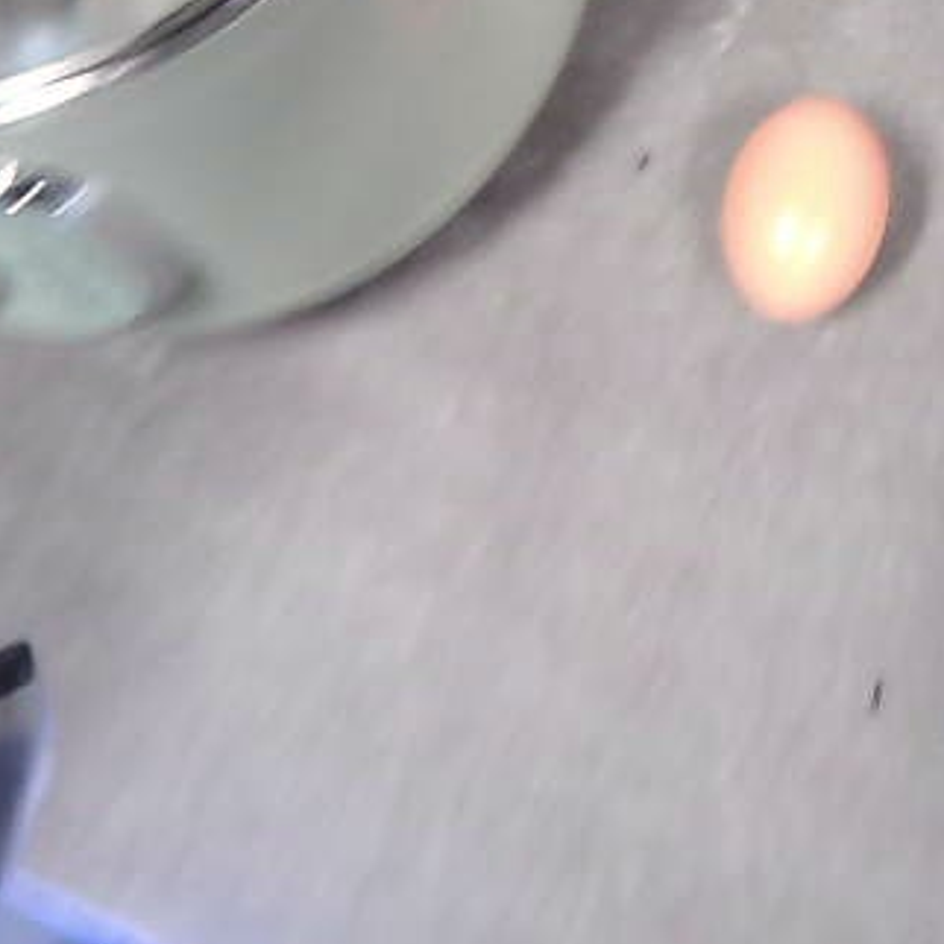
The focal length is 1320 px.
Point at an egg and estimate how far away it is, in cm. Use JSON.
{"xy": [810, 180], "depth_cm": 34.0}
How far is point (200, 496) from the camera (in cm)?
39.6
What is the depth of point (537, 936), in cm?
33.4
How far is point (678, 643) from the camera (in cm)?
34.8
